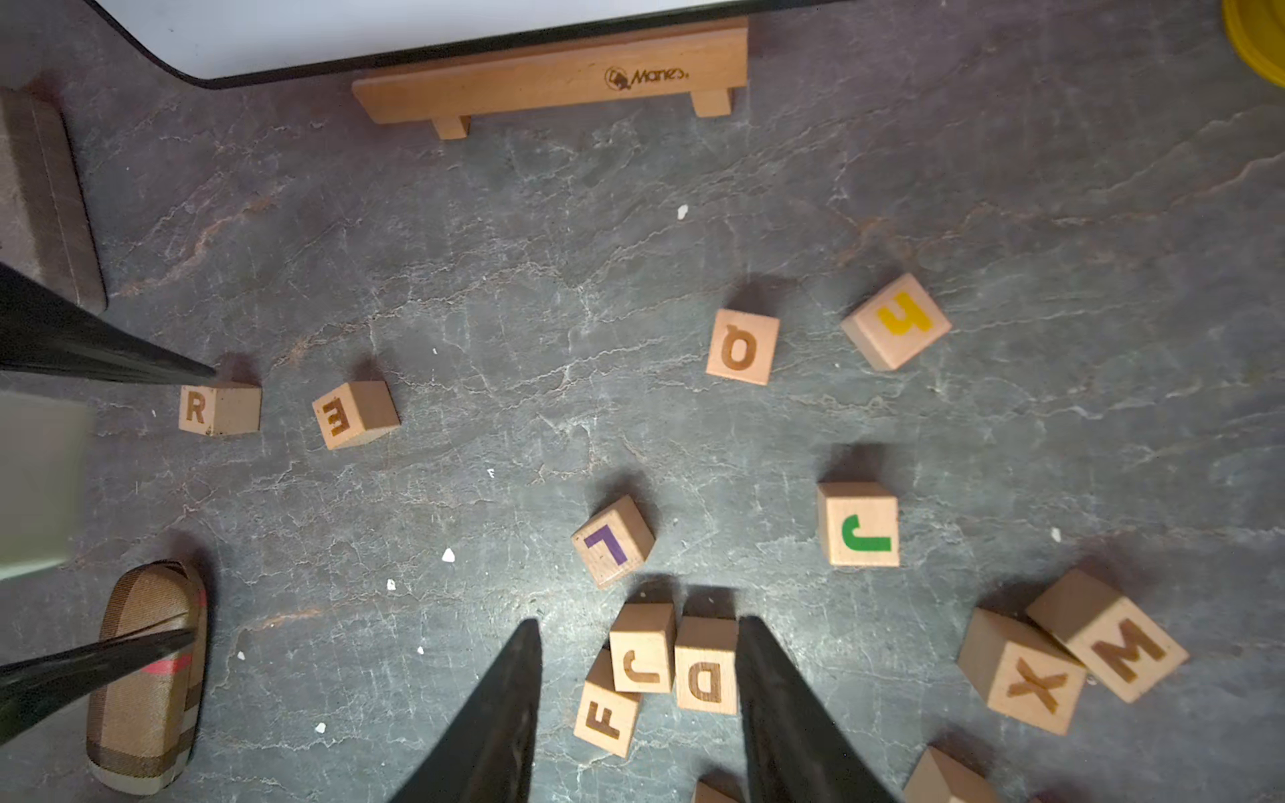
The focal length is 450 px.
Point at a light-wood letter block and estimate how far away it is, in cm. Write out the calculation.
Position in the image: (1086, 614)
Opposite edges: (1082, 660), (1134, 603)
Span in pixels = sqrt((1134 - 1082)^2 + (660 - 603)^2) = 77 px
True span: about 3.0 cm
Depth = focal length * true span / span in pixels = 450 * 3.0 / 77 = 17.5 cm
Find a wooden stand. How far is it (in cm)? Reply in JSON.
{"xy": [693, 57], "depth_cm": 18.8}
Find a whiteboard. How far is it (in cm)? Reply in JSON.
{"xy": [216, 40], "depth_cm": 22.9}
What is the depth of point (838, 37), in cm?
22.7
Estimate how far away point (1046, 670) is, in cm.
18.9
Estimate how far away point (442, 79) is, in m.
0.21
